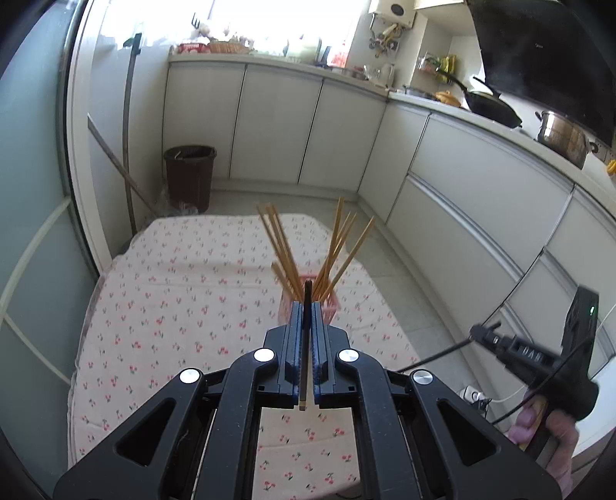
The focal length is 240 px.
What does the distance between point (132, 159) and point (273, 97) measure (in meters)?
0.736

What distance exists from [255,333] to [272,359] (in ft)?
1.099

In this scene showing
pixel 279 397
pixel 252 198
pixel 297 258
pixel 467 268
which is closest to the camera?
pixel 279 397

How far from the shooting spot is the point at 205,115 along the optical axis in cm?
97.7

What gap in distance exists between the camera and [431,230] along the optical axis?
90.4 cm

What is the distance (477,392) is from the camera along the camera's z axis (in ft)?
1.779

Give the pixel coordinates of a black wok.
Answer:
(491, 108)

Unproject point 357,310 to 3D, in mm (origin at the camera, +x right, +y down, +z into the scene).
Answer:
(102, 124, 474)

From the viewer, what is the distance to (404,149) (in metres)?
1.046

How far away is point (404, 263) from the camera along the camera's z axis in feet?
3.701

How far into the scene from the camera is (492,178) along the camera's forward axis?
59.6cm

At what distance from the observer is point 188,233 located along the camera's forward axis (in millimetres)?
536

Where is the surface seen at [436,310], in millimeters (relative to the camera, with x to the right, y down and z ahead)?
(558, 257, 906)

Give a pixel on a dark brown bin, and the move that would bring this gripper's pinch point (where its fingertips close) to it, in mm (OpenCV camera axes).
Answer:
(191, 173), offset (-502, -369, 767)

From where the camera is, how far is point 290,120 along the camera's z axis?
1114mm

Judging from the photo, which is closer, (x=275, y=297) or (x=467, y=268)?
(x=275, y=297)

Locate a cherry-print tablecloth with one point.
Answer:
[185, 292]

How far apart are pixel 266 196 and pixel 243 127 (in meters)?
0.435

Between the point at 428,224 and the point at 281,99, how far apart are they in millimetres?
931

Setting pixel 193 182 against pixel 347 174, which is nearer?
pixel 193 182
